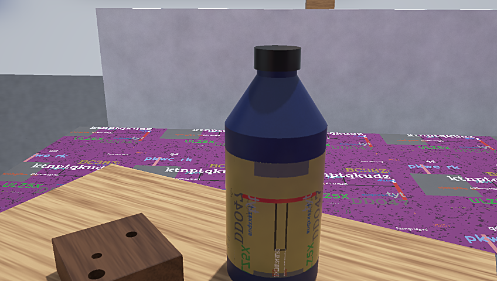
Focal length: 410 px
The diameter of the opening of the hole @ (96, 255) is 0.3 inches.
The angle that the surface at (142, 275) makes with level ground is 90°.
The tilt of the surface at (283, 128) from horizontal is 57°.
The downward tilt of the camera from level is 18°.
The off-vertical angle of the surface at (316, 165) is 0°.
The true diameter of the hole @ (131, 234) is 0.3 inches.
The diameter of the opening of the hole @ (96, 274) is 0.4 inches.
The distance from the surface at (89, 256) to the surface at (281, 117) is 6.2 inches.
